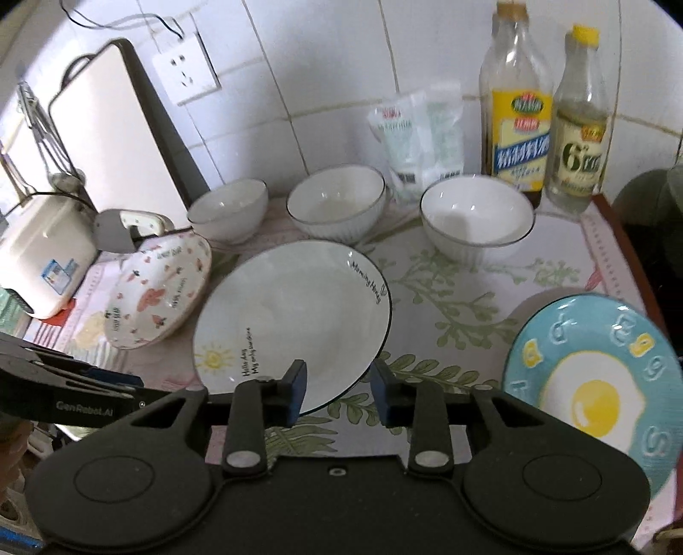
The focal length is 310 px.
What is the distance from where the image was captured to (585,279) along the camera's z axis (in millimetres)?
275

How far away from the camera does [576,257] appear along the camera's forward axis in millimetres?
295

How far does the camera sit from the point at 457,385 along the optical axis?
254 mm

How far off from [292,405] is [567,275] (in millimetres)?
336

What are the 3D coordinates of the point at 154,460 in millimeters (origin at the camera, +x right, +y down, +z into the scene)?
(-37, 33, 51)

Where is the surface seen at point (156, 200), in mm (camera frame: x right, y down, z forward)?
(-319, -169, 476)

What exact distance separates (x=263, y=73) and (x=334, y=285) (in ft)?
0.97

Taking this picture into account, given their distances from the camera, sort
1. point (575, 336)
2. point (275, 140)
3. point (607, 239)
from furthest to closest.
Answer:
point (275, 140) > point (607, 239) > point (575, 336)

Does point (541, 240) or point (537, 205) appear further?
point (537, 205)

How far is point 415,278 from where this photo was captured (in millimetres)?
333

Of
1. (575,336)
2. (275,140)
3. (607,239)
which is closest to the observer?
(575,336)

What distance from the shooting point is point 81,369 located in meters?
0.17

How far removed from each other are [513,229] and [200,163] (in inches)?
18.90

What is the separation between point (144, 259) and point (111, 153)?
0.21m

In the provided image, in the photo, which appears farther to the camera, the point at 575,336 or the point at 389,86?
the point at 389,86

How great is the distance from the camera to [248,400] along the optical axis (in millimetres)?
82

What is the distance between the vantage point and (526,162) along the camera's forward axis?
0.991 ft

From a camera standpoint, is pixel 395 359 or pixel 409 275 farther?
pixel 409 275

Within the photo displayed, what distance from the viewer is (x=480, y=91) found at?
0.988 feet

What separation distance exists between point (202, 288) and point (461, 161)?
35.6 centimetres

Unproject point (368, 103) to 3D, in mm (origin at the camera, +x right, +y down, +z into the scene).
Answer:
(40, -248, 352)

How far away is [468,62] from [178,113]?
418 mm

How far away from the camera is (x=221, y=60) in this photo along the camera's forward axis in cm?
31.6
